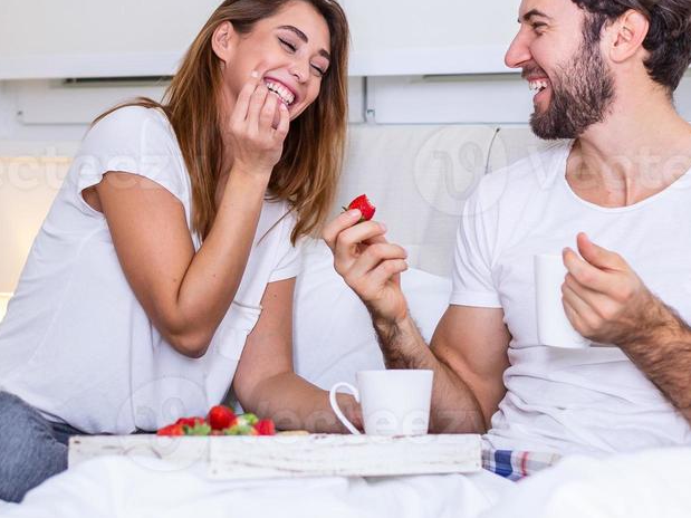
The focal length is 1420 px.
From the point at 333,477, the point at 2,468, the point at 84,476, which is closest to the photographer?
the point at 84,476

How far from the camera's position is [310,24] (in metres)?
2.26

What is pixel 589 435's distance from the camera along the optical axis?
1.95m

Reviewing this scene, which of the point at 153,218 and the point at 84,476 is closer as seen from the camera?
the point at 84,476

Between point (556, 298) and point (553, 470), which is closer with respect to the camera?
point (553, 470)

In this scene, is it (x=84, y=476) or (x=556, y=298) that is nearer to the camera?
(x=84, y=476)

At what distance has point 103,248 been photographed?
2146 mm

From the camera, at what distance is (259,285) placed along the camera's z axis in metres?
2.27

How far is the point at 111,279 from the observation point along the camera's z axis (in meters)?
2.13

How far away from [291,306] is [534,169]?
1.49ft

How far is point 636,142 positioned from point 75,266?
853 millimetres

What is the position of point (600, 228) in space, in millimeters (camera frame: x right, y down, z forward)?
(359, -44, 2043)

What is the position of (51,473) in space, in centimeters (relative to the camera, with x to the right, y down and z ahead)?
(-41, 30, 197)

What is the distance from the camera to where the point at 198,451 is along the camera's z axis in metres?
1.60

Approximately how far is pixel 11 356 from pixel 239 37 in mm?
625

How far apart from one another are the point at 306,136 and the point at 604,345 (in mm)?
736

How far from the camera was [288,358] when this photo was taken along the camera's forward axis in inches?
89.6

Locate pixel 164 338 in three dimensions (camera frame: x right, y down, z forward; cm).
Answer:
(-28, 12, 217)

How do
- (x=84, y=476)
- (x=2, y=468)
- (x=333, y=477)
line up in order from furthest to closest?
(x=2, y=468) > (x=333, y=477) > (x=84, y=476)

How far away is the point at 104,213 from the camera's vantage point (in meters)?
2.15

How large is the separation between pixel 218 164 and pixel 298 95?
171 mm

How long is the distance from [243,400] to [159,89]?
0.91 metres

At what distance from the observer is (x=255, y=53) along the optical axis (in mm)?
2237
